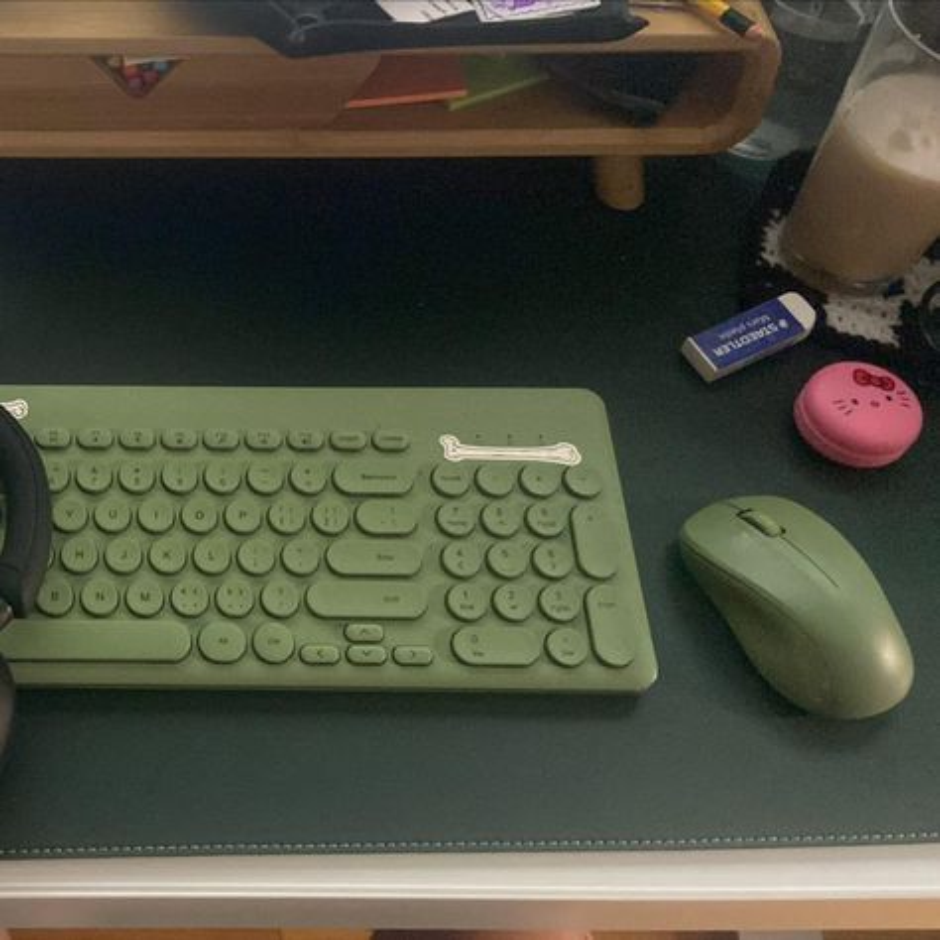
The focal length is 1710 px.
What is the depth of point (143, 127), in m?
0.779
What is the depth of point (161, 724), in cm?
66.4
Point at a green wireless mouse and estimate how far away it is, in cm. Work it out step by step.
Location: (800, 605)
Edges: (706, 506), (895, 705)
Apparent size = √((895 - 706)² + (705 - 506)²) = 274 px
Physical size ≈ 11.0 cm
Depth = focal length × physical size / apparent size = 1710 × 11.0 / 274 = 68.6 cm
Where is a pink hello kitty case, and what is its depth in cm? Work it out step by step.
Location: (857, 415)
Edges: (796, 401), (921, 427)
Apparent size = √((921 - 796)² + (427 - 401)²) = 128 px
Physical size ≈ 5.7 cm
Depth = focal length × physical size / apparent size = 1710 × 5.7 / 128 = 76.1 cm
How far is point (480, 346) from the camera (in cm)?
80.0
